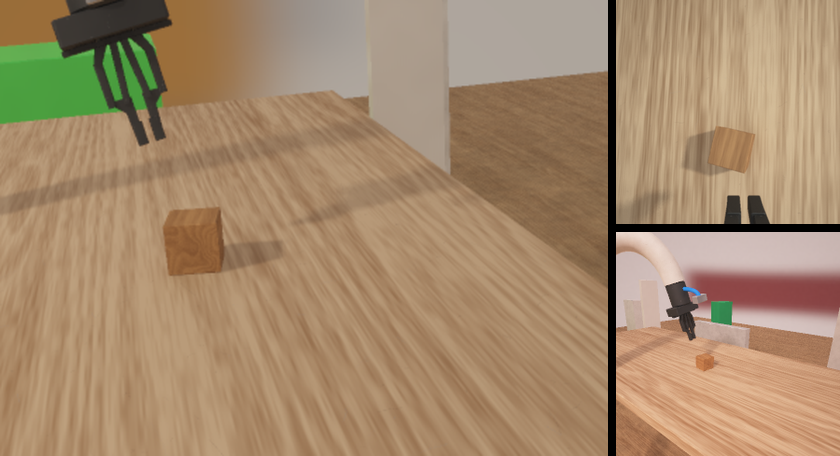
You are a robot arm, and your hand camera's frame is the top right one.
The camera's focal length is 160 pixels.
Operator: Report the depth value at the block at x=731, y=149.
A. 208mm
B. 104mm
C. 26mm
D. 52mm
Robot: A.
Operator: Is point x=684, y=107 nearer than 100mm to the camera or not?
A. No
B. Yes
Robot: A.
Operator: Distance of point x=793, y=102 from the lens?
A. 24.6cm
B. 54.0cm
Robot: A.
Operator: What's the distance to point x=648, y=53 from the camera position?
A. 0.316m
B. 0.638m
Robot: A.
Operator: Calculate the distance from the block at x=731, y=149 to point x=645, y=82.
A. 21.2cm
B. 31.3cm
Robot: A.
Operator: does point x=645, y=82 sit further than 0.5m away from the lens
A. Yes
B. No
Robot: B.
